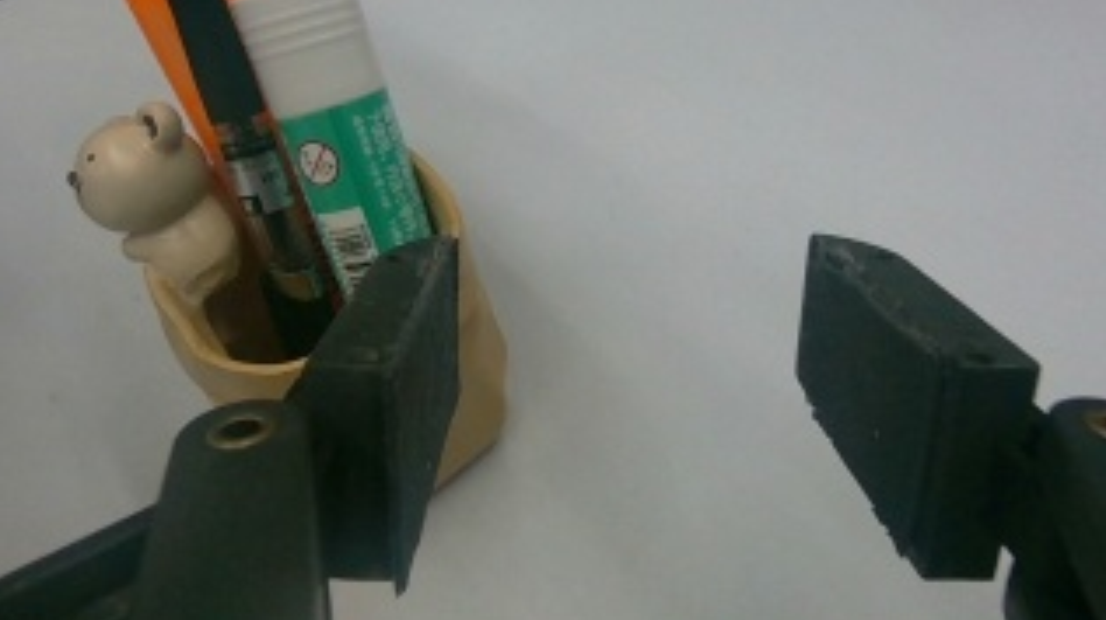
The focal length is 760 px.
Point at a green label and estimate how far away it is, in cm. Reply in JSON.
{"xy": [341, 127], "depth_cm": 16.0}
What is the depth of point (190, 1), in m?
0.15
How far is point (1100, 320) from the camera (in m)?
0.22
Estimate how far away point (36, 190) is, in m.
0.31
